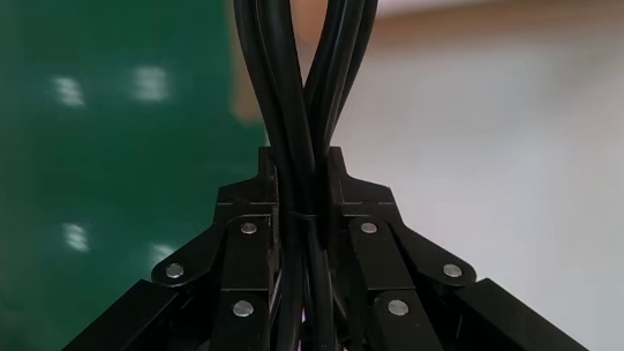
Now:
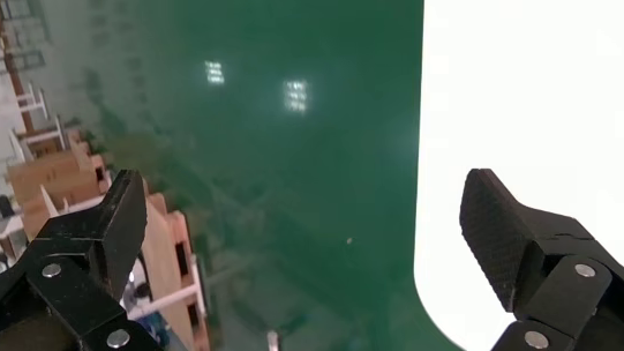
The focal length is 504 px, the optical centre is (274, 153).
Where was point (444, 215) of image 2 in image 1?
out of view
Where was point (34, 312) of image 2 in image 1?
on the gripper
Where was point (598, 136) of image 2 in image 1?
out of view
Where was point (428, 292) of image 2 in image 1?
out of view
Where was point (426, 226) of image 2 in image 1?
out of view
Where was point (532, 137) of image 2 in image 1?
out of view
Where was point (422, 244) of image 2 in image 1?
out of view
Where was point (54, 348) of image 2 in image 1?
on the gripper
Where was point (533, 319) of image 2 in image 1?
on the gripper
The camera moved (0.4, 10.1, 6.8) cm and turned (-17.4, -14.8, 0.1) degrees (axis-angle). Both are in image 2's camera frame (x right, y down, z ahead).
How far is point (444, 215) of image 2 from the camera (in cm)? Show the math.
In image 1: out of view, so can't triangulate
Estimated depth ≈ 39.1 cm
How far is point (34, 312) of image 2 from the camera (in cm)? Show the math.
In image 1: it moves with the camera, so can't triangulate
Estimated depth ≈ 10.2 cm
